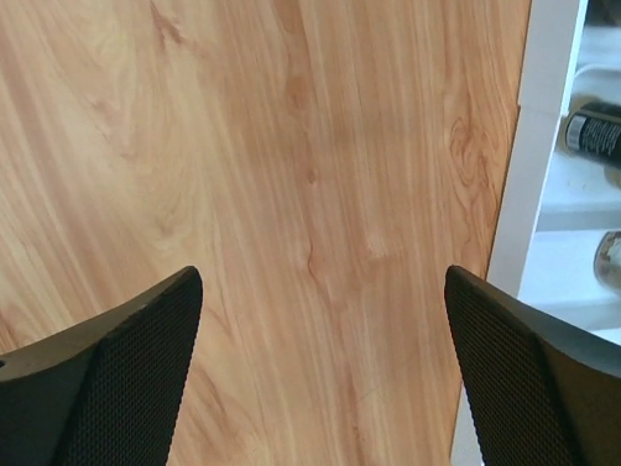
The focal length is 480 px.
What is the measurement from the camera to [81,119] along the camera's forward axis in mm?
246

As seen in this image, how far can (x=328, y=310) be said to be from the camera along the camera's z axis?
1.071ft

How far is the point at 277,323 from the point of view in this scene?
1.055 feet

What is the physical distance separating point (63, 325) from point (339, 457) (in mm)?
229

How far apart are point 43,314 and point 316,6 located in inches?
9.17

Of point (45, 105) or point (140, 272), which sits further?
point (140, 272)

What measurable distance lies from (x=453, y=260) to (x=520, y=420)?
0.812ft

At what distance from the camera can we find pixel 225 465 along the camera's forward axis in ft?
1.185

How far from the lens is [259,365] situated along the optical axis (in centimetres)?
33.2

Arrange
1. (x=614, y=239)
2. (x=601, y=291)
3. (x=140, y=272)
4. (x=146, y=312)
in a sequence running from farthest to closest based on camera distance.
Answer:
(x=601, y=291) → (x=614, y=239) → (x=140, y=272) → (x=146, y=312)

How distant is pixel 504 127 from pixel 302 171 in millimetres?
133

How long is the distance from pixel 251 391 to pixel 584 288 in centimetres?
26.2

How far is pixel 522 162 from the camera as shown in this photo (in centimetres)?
29.4

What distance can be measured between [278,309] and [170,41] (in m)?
0.174

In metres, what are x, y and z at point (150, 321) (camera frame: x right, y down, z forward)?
(-0.035, 0.019, 0.107)

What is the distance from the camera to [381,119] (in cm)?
28.0

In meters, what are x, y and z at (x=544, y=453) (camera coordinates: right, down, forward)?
(0.040, 0.038, 0.082)

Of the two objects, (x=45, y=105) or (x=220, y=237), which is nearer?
(x=45, y=105)

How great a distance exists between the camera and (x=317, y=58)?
259 millimetres

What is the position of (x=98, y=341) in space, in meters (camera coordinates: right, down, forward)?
(-0.037, 0.019, 0.086)

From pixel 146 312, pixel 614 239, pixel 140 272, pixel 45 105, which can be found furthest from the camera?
pixel 614 239

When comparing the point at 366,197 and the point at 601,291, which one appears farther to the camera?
the point at 601,291

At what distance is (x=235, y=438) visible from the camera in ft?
1.157
